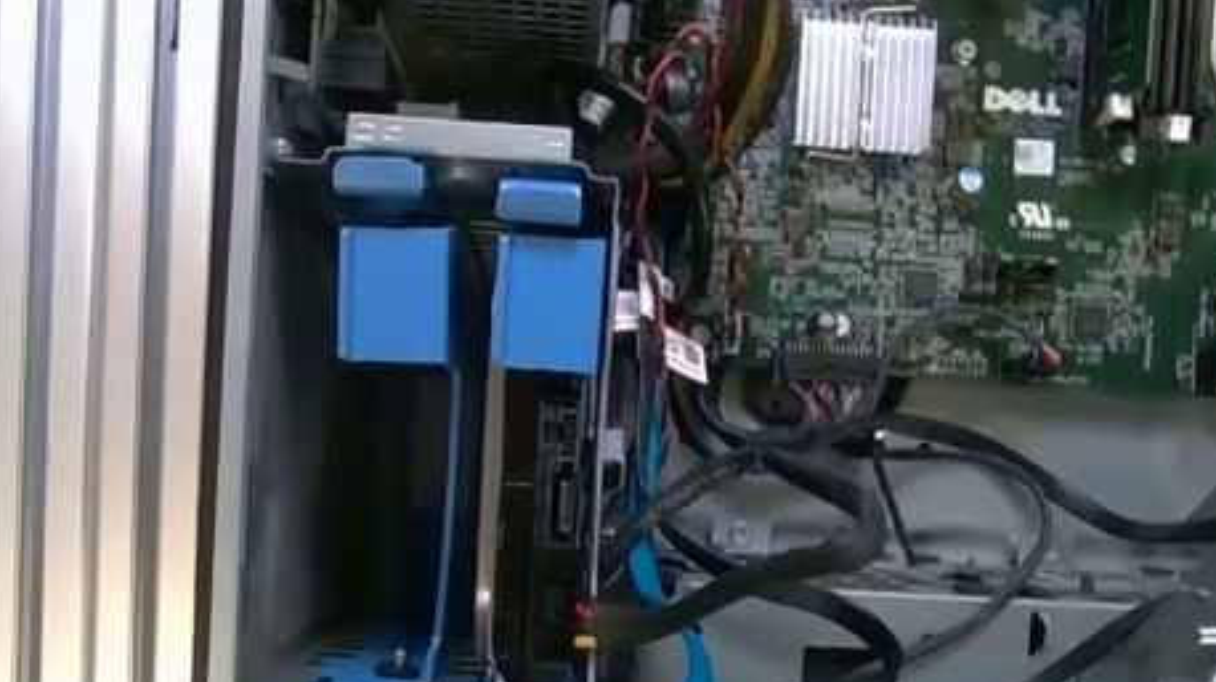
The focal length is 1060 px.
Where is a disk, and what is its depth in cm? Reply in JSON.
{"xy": [545, 492], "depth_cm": 21.4}
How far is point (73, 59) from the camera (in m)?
0.35
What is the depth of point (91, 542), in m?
0.35
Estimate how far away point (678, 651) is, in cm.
22.8
